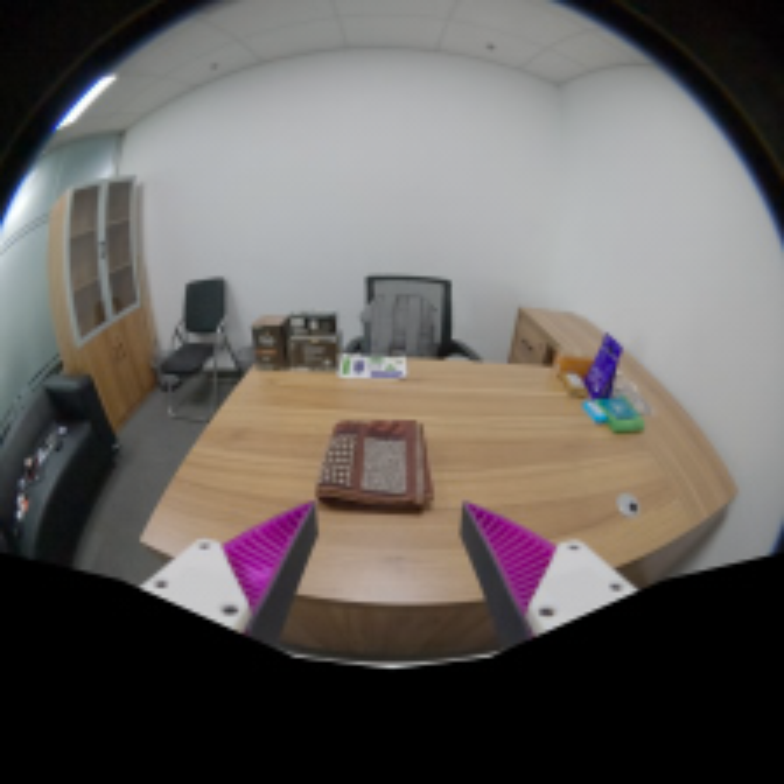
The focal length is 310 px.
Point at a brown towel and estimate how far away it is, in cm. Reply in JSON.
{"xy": [369, 463], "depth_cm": 51.8}
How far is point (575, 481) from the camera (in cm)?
52.8
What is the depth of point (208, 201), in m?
1.49
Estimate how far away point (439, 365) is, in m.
0.92
